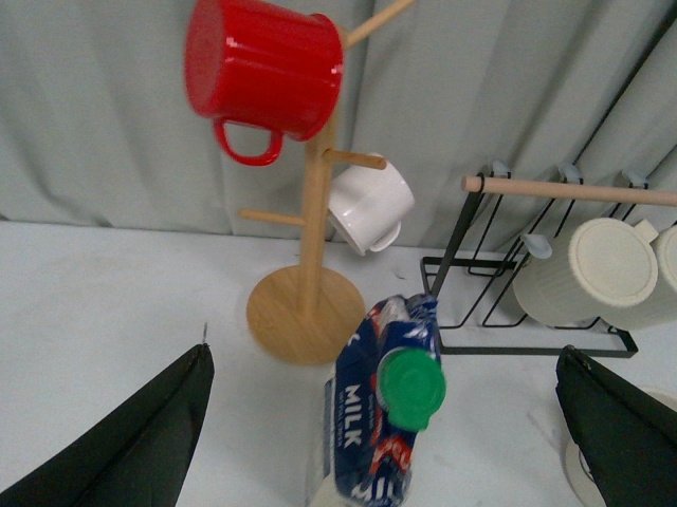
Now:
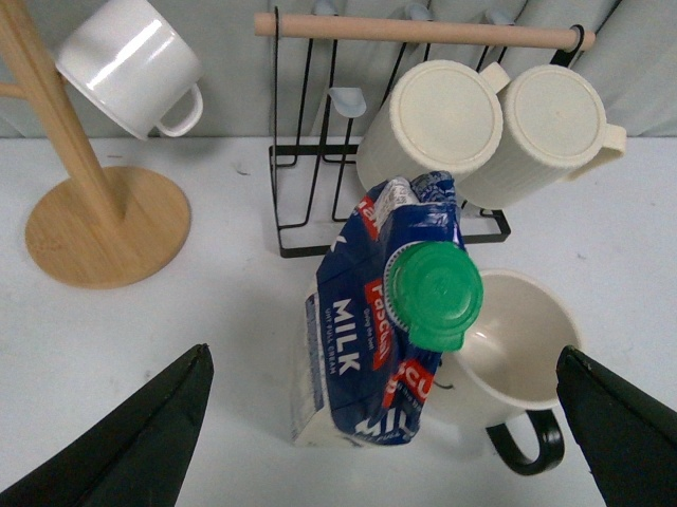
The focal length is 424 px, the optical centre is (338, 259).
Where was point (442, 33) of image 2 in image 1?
[603, 195]
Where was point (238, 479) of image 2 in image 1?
out of view
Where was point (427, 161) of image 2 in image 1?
[599, 295]
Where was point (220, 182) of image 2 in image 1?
[384, 283]
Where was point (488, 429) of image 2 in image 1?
out of view
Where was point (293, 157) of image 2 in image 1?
[446, 268]
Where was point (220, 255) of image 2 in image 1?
hidden
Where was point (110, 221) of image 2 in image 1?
[311, 310]
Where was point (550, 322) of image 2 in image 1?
out of view
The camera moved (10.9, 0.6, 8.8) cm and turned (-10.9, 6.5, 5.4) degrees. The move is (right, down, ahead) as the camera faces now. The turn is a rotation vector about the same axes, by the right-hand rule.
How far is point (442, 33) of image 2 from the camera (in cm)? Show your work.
In image 1: (603, 195)
Lens distortion: small
With the camera's turn undone = (603, 195) rotated by (10.9, -6.5, -5.4) degrees = (541, 93)
Disparity in x = 541 - 442 = 99 px
Pixels from centre = 541 - 338 = 203 px
Depth = (focal length × move right - pixels from centre × move ahead) / disparity = (424 × 10.9 - 203 × 8.8) / 99 = (4621.6 - 1786.4) / 99 = 2835.2 / 99 = 28.6 cm
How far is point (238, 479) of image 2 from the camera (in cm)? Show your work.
In image 1: out of view, so can't triangulate
Depth ≈ 27.3 cm
